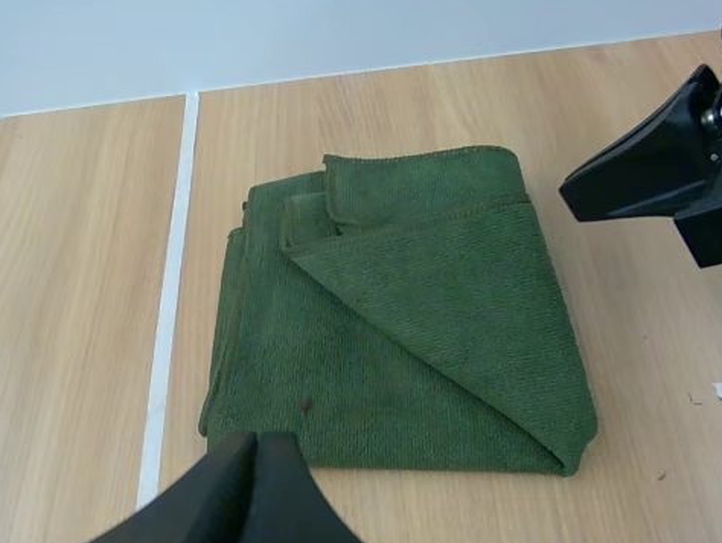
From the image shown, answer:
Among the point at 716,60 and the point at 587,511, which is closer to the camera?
the point at 587,511

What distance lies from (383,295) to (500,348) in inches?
2.94

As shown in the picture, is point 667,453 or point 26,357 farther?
point 26,357

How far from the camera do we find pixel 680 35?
0.499 m

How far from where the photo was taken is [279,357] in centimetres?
35.6

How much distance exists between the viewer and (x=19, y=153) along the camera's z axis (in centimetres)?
49.2

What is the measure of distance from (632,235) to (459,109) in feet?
0.537

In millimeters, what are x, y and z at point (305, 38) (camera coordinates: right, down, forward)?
(-45, -185, 479)

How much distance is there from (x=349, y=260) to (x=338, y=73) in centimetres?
21.6

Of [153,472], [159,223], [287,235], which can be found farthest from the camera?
[159,223]

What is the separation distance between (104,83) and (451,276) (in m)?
0.348

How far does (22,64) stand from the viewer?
18.80 inches

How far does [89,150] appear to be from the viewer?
1.594 ft

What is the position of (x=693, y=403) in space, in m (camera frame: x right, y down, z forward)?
(0.185, 0.074, 0.335)

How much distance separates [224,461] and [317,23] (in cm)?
43.2

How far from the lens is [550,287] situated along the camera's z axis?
353 mm

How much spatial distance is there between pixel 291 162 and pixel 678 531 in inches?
13.51

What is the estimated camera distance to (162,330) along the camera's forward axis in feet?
1.269

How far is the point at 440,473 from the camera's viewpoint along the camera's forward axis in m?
0.323

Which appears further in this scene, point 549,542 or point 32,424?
point 32,424

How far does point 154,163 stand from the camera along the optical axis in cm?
47.1

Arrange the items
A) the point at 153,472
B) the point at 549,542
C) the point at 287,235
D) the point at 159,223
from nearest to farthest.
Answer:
the point at 549,542 → the point at 153,472 → the point at 287,235 → the point at 159,223

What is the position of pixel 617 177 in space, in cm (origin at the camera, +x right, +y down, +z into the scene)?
(10.5, -3.8, 25.1)
